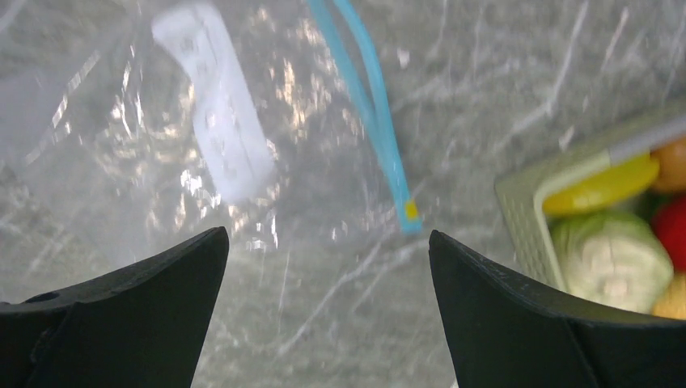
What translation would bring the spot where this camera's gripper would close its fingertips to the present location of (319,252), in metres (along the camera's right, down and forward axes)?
(-0.015, 0.037, 0.191)

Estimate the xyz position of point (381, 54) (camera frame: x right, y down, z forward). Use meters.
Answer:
(0.034, -0.124, 0.304)

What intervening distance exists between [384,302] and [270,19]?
285 mm

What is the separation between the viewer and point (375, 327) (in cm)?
36.4

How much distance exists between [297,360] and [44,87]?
1.117ft

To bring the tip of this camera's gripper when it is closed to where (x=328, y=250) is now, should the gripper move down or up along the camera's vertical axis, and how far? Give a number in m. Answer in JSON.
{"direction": "down", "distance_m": 0.035}

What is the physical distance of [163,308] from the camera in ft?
0.317

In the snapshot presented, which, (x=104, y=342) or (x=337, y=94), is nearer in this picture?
(x=104, y=342)

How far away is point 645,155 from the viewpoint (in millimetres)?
294

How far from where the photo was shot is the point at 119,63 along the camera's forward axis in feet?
0.946

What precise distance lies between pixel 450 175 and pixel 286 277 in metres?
0.187

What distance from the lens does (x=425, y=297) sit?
0.361 meters

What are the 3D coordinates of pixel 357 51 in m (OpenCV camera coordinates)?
(0.014, -0.126, 0.302)

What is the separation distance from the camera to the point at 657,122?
28.2cm

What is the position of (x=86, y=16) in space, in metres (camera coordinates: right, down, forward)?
(-0.206, -0.145, 0.279)

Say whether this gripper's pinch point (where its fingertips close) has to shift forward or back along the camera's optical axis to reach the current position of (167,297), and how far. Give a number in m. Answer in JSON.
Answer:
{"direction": "back", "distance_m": 0.051}

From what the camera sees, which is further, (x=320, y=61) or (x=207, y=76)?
(x=320, y=61)

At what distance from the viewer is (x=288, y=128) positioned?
0.311 metres

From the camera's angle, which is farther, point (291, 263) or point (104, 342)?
point (291, 263)

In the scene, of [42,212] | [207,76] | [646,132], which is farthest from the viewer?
[42,212]

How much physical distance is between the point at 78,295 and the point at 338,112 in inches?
10.21

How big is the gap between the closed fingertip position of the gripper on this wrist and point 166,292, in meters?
0.068

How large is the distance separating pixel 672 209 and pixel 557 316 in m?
0.326

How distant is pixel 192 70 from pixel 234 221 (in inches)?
6.14

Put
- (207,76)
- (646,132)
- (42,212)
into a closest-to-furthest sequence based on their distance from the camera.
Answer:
(207,76)
(646,132)
(42,212)

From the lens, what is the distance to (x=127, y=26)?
0.928ft

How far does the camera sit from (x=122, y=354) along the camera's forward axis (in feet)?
0.259
